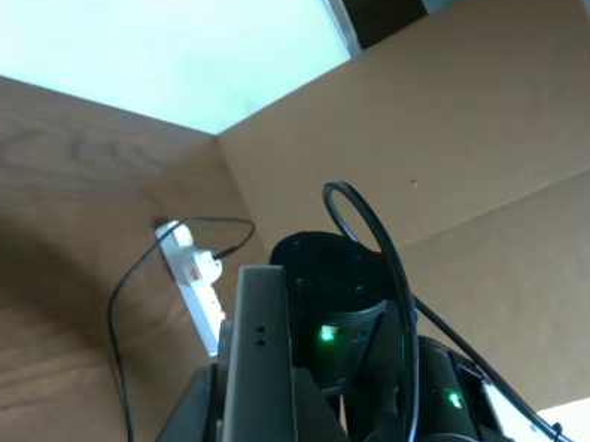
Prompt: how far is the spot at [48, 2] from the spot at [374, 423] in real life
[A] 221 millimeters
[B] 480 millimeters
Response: [B]

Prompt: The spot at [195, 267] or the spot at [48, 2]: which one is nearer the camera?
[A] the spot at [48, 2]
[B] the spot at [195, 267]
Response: [A]

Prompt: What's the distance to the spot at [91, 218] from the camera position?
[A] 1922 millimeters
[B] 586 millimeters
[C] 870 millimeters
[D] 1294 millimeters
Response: [B]

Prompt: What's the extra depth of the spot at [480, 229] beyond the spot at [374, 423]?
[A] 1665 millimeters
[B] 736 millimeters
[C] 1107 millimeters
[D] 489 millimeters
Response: [B]

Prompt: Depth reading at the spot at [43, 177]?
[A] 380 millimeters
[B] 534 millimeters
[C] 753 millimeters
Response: [B]

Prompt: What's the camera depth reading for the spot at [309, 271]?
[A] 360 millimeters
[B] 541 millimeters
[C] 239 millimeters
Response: [C]

